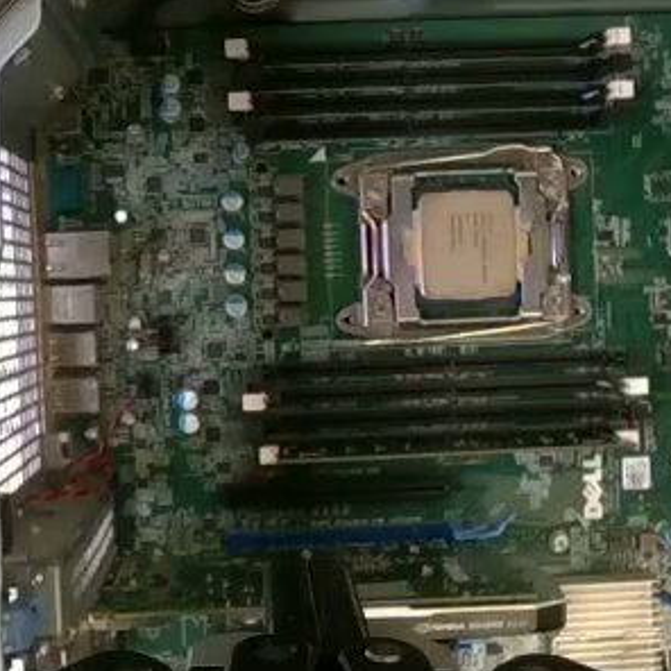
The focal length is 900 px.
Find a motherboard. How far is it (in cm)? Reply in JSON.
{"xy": [440, 302], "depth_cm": 35.4}
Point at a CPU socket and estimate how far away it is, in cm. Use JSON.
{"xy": [461, 227], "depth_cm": 35.1}
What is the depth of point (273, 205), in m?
0.36
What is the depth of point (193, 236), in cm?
35.7
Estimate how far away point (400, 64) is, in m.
0.35
